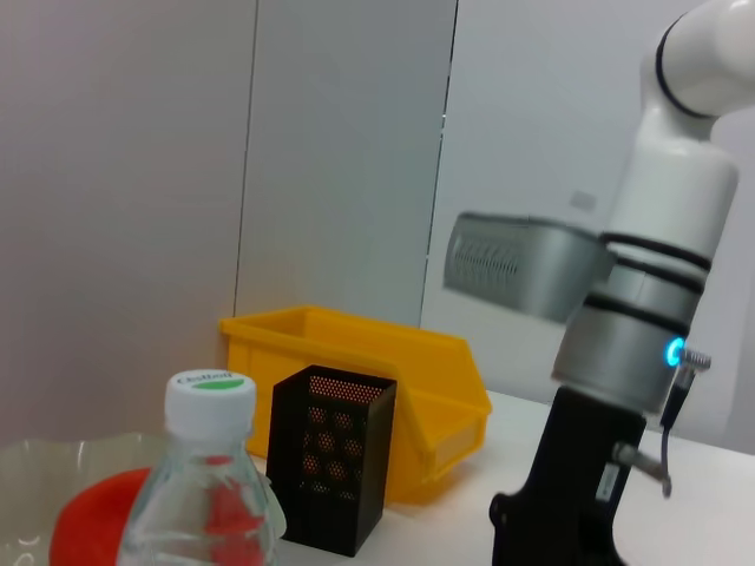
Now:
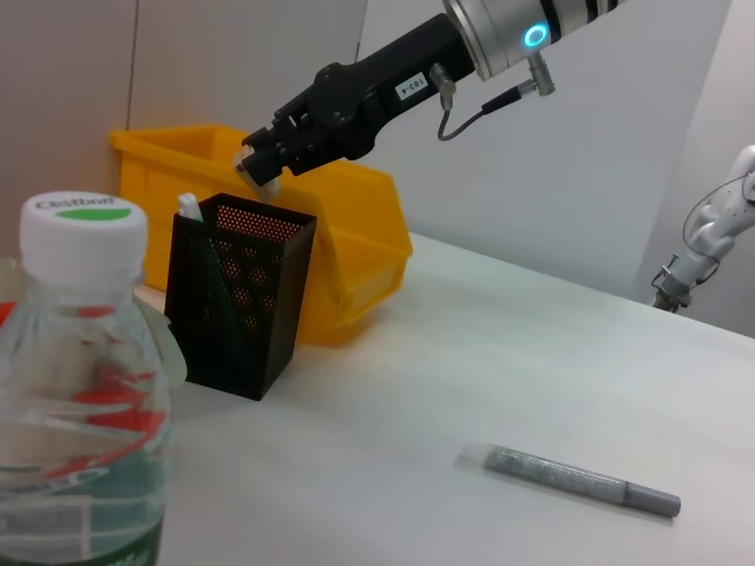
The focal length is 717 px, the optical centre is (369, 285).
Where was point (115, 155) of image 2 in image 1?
[223, 338]
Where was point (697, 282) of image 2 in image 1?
out of view
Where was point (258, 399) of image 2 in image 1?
[352, 555]
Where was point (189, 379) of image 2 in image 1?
[287, 536]
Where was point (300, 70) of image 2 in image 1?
[379, 252]
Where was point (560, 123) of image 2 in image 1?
hidden
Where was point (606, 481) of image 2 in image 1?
out of view
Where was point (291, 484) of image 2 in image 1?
out of view
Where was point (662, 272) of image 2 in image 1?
out of view
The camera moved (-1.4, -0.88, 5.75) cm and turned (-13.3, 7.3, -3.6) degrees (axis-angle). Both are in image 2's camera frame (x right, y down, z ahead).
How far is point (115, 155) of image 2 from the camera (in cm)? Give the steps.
In image 1: (223, 338)
Lens distortion: small
Without the rotation = (223, 338) rotated by (13.3, -7.3, 3.6) degrees = (124, 157)
Disparity in x = 124 - 115 = 9 px, too small to triangulate
Depth ≈ 56.2 cm
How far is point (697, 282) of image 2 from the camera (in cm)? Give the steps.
In image 1: out of view, so can't triangulate
Depth ≈ 207.7 cm
